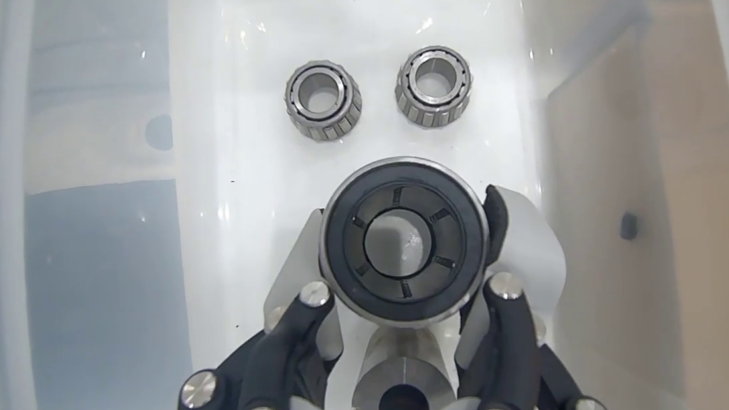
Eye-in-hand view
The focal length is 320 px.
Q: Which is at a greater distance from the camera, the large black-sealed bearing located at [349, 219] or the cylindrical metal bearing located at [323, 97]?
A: cylindrical metal bearing
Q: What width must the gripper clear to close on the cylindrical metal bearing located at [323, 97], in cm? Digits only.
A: 3.6
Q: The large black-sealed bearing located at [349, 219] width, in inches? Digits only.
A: 2.0
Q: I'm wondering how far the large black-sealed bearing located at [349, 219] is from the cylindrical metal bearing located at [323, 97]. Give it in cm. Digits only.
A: 8.6
